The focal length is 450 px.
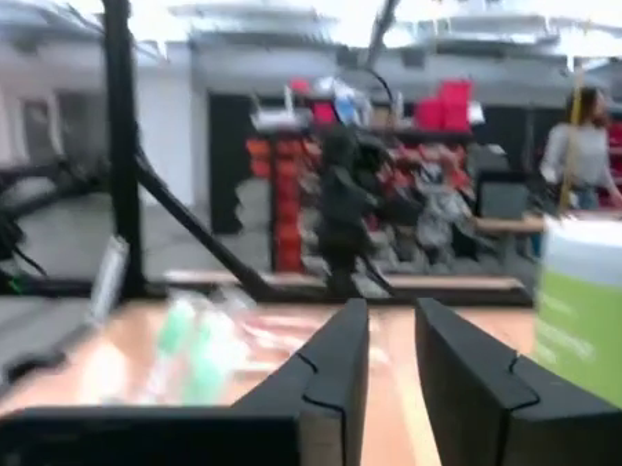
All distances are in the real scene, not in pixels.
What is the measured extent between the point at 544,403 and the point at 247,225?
9.447ft

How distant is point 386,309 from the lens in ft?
2.42

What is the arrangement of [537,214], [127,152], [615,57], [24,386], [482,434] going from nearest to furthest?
[482,434], [24,386], [127,152], [537,214], [615,57]

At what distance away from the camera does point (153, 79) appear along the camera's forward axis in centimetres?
487.8

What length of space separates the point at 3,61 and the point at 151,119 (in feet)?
4.71

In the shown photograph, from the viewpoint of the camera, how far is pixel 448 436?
7.8 centimetres

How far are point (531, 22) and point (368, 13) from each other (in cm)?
159.6

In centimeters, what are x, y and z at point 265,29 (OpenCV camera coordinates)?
(-44.7, -204.2, 455.6)

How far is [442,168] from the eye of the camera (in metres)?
2.24

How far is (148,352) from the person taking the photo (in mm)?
589

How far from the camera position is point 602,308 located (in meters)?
0.27

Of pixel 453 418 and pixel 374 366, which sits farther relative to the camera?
pixel 374 366

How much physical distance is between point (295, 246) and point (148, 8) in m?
3.41

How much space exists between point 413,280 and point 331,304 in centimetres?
18.5

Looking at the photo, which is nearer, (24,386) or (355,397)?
(355,397)

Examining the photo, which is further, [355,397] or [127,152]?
[127,152]

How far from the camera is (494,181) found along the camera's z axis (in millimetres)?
2188

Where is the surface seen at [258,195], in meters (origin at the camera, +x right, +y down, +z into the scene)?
(-0.319, -0.234, 2.825)

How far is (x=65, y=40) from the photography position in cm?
462.3

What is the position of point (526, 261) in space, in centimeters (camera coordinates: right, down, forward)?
(126.3, 16.6, 251.9)

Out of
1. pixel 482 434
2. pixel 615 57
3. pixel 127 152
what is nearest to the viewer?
pixel 482 434

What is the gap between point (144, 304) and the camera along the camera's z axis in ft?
2.50

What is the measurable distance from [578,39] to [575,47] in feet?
0.27
